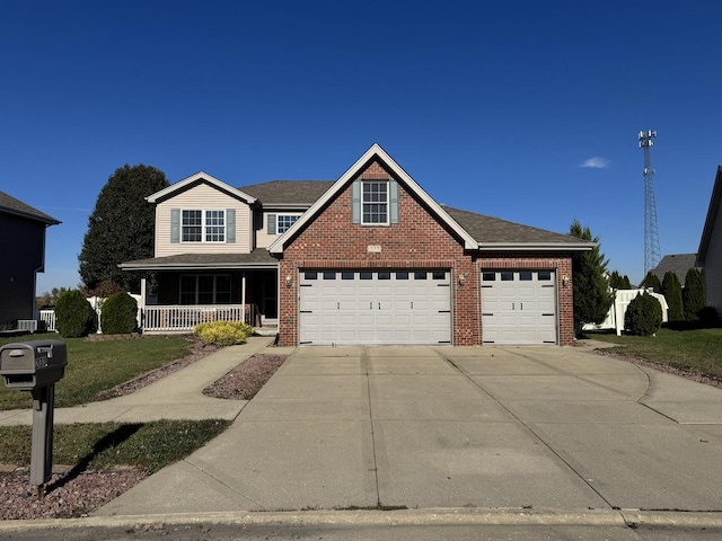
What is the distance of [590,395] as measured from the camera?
8.19 metres

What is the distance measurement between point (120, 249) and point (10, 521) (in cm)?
3928

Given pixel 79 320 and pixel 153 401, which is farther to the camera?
pixel 79 320

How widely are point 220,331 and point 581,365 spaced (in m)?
10.8

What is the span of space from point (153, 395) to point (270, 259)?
39.6 ft

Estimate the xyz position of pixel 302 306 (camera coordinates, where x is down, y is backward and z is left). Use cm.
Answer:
(112, -1510, 183)

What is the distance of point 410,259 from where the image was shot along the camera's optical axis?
15.0m

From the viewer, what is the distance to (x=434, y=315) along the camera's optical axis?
1515 cm

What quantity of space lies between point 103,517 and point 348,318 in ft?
37.2

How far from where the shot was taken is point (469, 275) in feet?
49.5

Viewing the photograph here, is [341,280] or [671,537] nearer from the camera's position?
[671,537]

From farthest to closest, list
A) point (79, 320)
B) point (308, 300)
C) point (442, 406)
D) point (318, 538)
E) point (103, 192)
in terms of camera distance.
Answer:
point (103, 192) → point (79, 320) → point (308, 300) → point (442, 406) → point (318, 538)

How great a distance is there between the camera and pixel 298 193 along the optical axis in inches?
936

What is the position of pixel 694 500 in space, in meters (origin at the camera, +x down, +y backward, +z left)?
(2.01, -4.20, -2.91)

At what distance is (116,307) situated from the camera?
61.3ft

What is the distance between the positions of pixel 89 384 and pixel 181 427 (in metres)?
4.08

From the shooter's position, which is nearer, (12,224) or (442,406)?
(442,406)

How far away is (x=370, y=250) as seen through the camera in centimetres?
1502

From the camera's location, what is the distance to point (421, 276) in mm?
15281

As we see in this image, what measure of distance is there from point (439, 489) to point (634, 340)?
1497 cm

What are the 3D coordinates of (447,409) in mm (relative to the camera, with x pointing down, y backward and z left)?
(2090, -7211, -1295)

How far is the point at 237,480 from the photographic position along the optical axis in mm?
4633

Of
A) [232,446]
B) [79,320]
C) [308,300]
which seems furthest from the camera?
[79,320]
